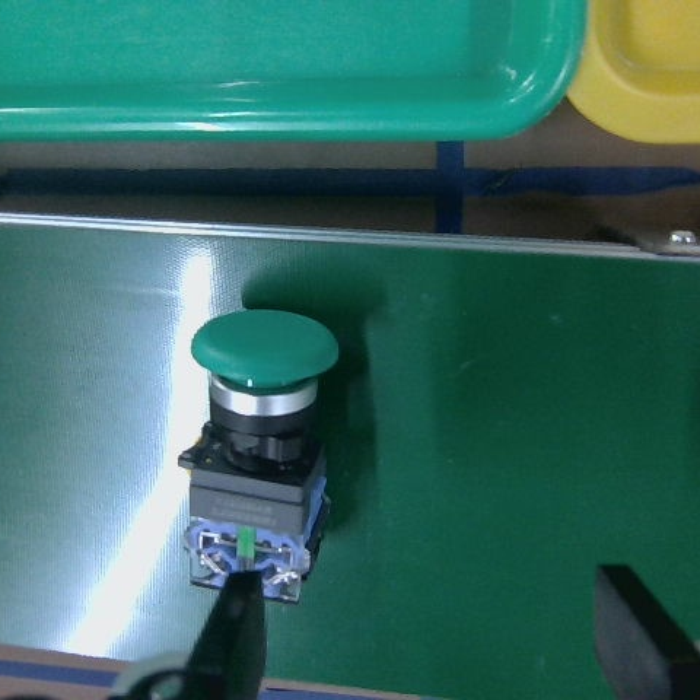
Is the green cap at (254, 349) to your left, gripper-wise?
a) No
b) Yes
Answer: b
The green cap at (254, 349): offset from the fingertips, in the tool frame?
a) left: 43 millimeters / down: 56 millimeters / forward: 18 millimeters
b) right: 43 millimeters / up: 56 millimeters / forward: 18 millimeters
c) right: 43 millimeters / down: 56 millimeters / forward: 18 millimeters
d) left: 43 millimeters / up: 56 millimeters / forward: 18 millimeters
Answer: d
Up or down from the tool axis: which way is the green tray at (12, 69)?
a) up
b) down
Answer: a
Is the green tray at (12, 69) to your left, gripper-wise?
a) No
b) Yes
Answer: b
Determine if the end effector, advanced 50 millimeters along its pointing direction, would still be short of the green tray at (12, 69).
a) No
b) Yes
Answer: b
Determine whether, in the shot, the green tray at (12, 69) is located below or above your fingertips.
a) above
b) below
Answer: a
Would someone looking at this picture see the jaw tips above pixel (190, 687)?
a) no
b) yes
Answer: b
